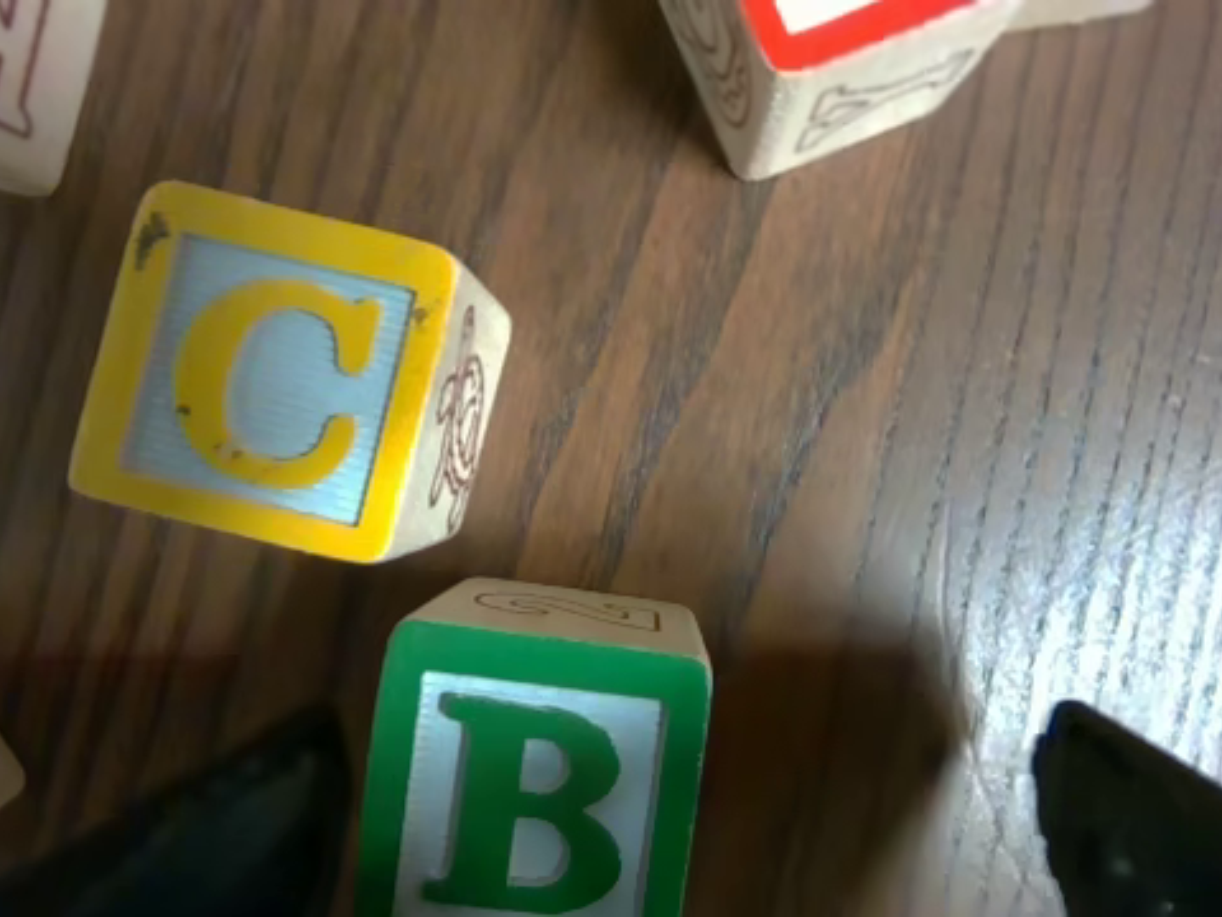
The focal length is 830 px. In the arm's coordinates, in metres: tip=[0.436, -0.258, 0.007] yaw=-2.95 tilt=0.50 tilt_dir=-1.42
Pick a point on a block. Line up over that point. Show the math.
Block: at (286, 416)
Spot straight below the gripper: (678, 751)
Gap right in the image ≈ -0.037 m
Gap up in the image ≈ 0.037 m
Image right, in the arm's axes = (cos(yaw), sin(yaw)) = (cos(-2.95), sin(-2.95)) = (-0.982, -0.190)
Image up, in the arm's axes = (-sin(yaw), cos(yaw)) = (0.190, -0.982)
Move = gap right × image right + gap up × image up = -0.037 × (-0.982, -0.190) + 0.037 × (0.190, -0.982) = (0.043, -0.029) m
New position = tip + move = (0.436, -0.258) + (0.043, -0.029) = (0.479, -0.287) m
Distance to move = √(0.043² + (-0.029)²) = 0.052 m
Already lined up (within 0.02 m)? 0.052 ≥ 0.02, so no
